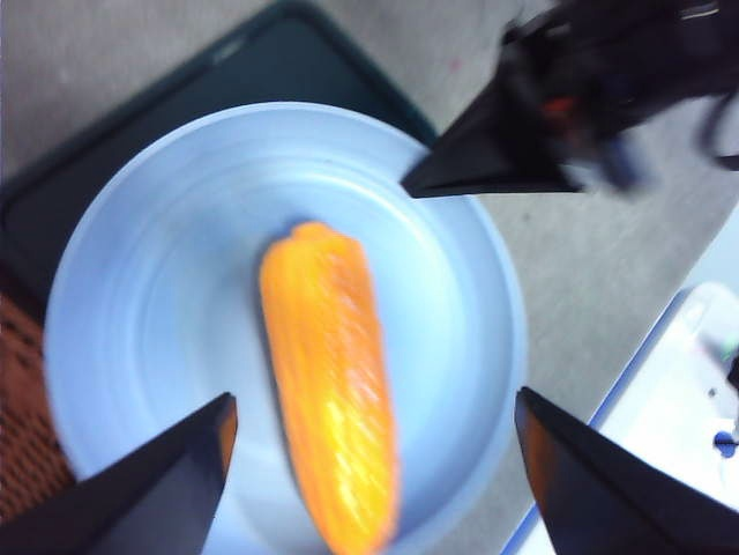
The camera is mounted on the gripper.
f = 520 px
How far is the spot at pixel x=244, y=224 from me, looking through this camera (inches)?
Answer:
11 in
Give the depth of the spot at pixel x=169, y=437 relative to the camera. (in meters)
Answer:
0.10 m
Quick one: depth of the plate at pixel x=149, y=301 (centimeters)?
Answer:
24 cm
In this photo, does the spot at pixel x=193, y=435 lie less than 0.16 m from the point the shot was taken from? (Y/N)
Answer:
Y
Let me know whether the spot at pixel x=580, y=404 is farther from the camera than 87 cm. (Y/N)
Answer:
N
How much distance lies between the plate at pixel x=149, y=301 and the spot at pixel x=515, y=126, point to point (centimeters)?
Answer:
19 cm
